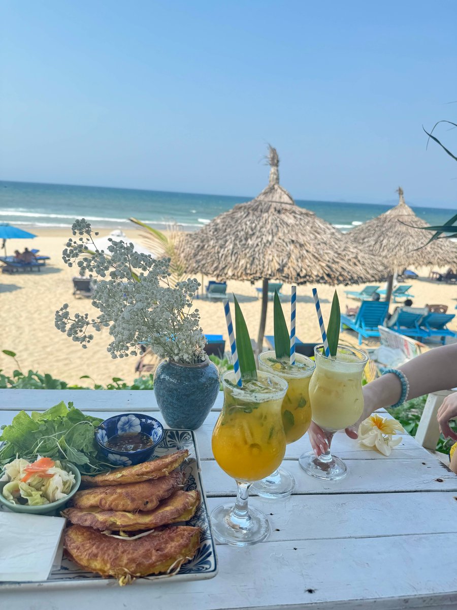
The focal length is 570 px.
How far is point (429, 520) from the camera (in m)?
0.686
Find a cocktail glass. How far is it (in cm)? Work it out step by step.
Pixel: (247, 451)
Endpoints: (236, 545), (258, 371)
Size in pixels = √((258 − 236)² + (545 − 371)²) = 175 px
Real size ≈ 19.2 cm
Depth = focal length × real size ÷ size in pixels = 570 × 19.2 ÷ 175 = 62.5 cm
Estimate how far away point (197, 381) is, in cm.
80.1
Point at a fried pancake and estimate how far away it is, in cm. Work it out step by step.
Pixel: (131, 551)
Endpoints: (65, 552), (197, 548)
Size in pixels = √((197 − 65)² + (552 − 548)²) = 132 px
Real size ≈ 12.8 cm
Depth = focal length × real size ÷ size in pixels = 570 × 12.8 ÷ 132 = 55.3 cm
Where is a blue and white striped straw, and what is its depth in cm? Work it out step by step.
Pixel: (232, 343)
Endpoints: (225, 299), (239, 387)
Size in pixels = √((239 − 225)² + (387 − 299)²) = 89 px
Real size ≈ 9.7 cm
Depth = focal length × real size ÷ size in pixels = 570 × 9.7 ÷ 89 = 62.1 cm
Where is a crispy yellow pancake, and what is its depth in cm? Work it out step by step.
Pixel: (137, 520)
Endpoints: (63, 515), (198, 504)
Size in pixels = √((198 − 63)² + (515 − 504)²) = 135 px
Real size ≈ 13.9 cm
Depth = focal length × real size ÷ size in pixels = 570 × 13.9 ÷ 135 = 58.7 cm
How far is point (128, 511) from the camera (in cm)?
58.9
